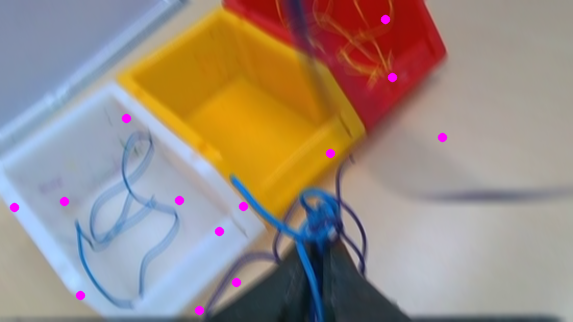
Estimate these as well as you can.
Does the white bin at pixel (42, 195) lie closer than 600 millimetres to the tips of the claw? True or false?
true
